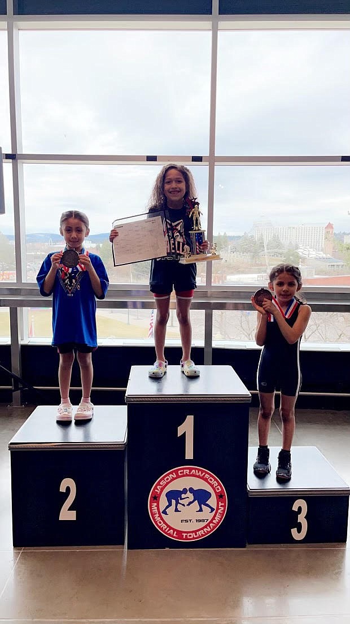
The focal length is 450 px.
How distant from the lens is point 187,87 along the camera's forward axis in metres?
3.80

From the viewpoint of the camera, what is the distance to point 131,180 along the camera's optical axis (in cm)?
398

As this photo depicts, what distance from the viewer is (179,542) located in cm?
214

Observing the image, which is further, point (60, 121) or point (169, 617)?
point (60, 121)

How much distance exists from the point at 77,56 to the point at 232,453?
3.47m

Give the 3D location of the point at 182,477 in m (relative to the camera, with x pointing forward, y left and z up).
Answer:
(2.11, -0.04, -0.78)

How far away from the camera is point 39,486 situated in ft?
7.00

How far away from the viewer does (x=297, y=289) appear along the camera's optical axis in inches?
87.0

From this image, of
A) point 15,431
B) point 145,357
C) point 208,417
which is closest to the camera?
point 208,417

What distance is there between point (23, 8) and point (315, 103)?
8.41 ft

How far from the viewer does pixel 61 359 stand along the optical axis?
7.82 feet

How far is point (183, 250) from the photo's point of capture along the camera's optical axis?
7.97ft

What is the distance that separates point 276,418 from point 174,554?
1931 mm

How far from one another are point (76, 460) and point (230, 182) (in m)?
2.74

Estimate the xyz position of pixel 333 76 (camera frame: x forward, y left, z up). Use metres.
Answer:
(3.79, -1.35, 2.00)

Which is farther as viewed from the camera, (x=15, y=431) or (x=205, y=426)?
(x=15, y=431)

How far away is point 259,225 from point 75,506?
2804 mm

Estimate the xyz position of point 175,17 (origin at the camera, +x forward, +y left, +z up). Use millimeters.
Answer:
(3650, -7, 2394)

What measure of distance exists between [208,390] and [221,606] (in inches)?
34.4

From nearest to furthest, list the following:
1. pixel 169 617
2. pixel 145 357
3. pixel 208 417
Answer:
pixel 169 617, pixel 208 417, pixel 145 357

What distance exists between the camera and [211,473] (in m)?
2.11

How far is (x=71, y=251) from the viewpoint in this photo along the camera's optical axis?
7.55 feet
